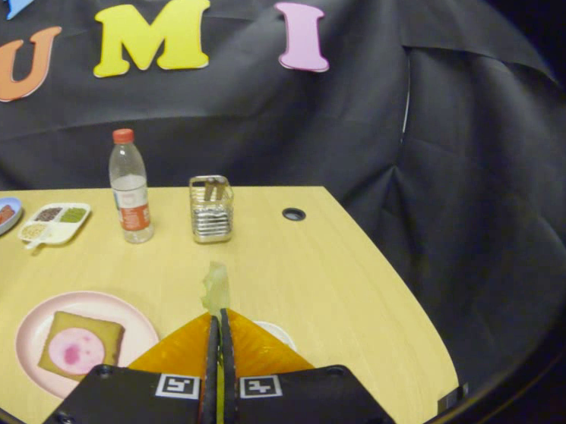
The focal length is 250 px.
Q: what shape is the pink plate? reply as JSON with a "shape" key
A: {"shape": "round"}
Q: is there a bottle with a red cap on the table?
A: Yes, a clear bottle with a red cap is standing on the table.
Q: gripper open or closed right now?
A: The gripper looks closed, with its fingers together around something pale green.
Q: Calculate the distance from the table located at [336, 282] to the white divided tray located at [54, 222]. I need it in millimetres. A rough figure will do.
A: Roughly 589 millimetres in a straight line.
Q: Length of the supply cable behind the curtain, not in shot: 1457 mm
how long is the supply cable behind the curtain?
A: The supply cable is 1457 mm long.
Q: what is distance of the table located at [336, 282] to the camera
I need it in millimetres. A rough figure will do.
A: 390 millimetres from the camera.
